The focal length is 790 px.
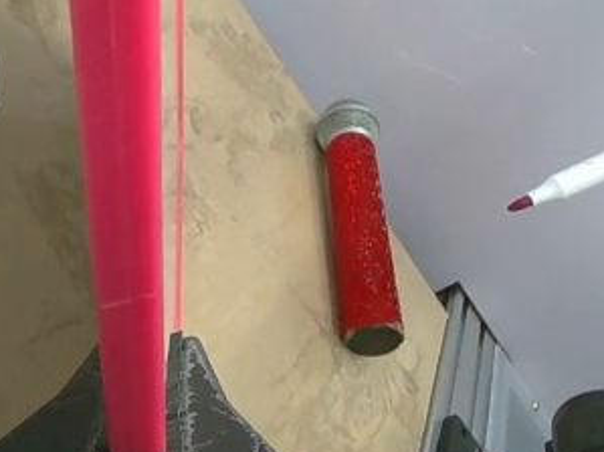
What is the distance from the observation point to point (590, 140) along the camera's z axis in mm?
699

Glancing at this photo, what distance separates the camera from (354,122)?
26.18 inches

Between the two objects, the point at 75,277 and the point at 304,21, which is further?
the point at 304,21

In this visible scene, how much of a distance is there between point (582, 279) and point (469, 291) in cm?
10.0

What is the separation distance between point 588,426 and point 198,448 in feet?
1.409

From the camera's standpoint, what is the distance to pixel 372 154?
64.8 centimetres

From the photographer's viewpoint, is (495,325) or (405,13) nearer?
(405,13)

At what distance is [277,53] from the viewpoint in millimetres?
722

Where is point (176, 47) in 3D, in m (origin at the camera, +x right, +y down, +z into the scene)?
(-0.086, -0.122, 0.531)

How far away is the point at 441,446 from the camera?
1.873 feet

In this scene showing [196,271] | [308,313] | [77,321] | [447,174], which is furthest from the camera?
[447,174]

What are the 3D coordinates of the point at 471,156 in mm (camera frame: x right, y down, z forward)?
(149, -62, 726)

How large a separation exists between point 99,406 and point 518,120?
2.137ft

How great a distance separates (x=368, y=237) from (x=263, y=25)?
25.0 centimetres

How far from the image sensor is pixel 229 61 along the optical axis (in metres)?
0.602

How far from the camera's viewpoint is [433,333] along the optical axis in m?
0.687

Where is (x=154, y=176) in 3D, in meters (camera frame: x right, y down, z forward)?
(-0.013, -0.004, 0.066)

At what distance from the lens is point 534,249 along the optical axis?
751 mm

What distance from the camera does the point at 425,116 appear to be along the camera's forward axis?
2.362 ft

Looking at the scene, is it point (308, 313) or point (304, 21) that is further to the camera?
point (304, 21)

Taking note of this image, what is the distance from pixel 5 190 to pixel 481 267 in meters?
0.533

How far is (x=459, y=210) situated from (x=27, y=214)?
1.608 ft

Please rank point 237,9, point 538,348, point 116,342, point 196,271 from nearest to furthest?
point 116,342 < point 196,271 < point 237,9 < point 538,348
